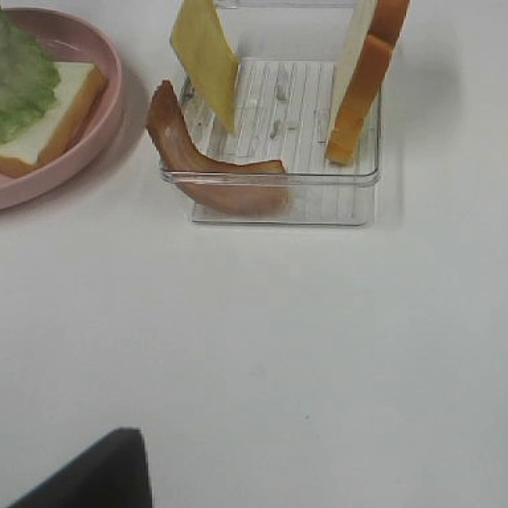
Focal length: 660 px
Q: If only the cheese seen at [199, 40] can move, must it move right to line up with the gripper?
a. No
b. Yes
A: b
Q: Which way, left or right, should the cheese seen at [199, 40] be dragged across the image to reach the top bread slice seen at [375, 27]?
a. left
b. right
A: b
